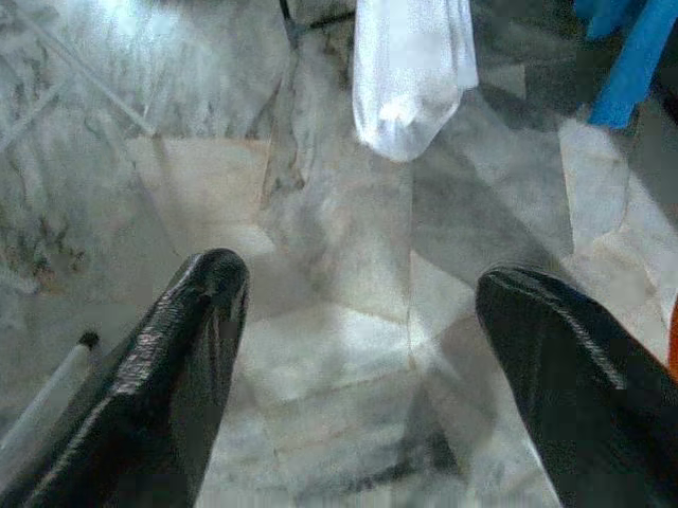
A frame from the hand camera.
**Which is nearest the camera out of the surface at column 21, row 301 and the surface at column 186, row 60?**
It looks like the surface at column 21, row 301 is nearer.

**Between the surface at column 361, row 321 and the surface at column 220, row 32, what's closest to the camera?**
Closer: the surface at column 361, row 321

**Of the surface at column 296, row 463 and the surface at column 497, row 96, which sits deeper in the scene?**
Looks like the surface at column 497, row 96.

